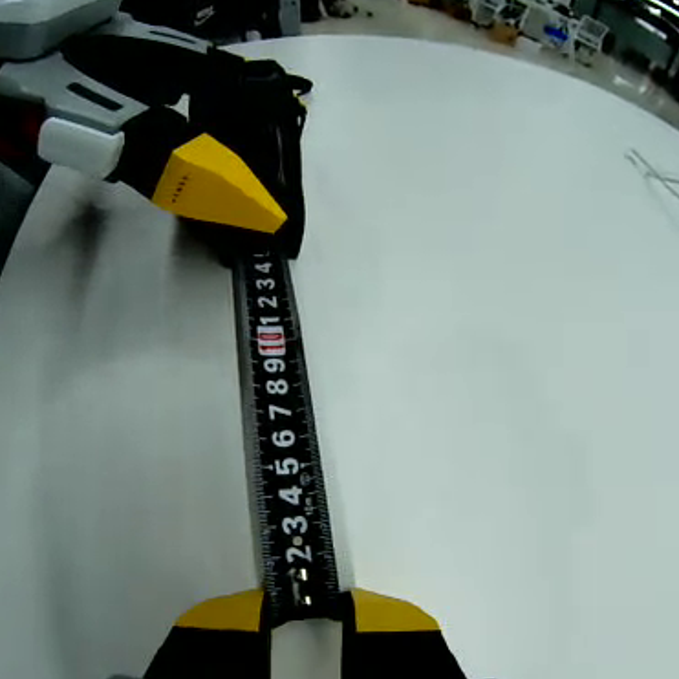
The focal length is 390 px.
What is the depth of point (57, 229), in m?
0.199
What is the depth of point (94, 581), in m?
0.125
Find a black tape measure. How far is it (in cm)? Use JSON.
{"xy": [301, 586], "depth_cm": 10.4}
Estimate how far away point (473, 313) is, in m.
0.161
